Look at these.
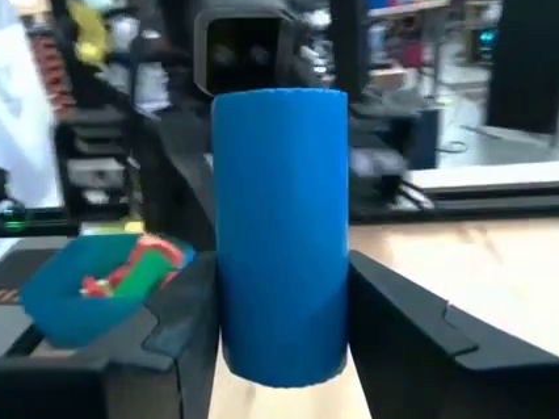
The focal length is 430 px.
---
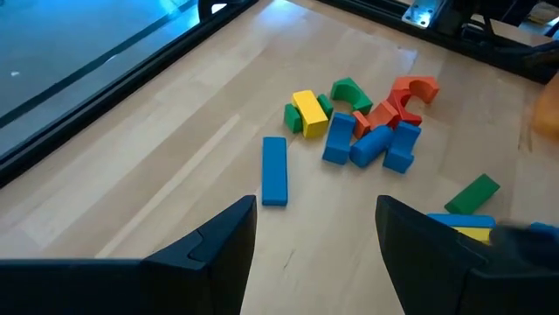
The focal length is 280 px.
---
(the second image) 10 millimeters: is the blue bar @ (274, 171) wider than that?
yes
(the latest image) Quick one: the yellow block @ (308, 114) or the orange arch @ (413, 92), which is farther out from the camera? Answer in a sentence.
Comparing the orange arch @ (413, 92) with the yellow block @ (308, 114), the object at greater depth is the orange arch.
